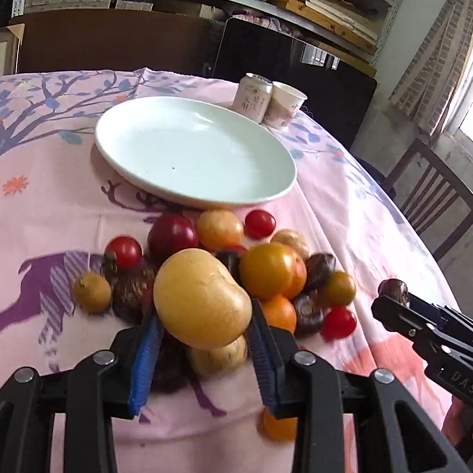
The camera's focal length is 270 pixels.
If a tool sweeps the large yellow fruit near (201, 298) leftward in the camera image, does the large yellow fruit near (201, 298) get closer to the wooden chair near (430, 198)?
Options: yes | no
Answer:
no
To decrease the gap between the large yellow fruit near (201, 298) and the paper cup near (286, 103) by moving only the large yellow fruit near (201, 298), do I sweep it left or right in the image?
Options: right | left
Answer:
right
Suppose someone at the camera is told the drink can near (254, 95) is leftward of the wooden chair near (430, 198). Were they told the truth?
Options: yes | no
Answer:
yes
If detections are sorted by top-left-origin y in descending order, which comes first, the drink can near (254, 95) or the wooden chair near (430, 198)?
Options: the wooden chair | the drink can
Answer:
the wooden chair
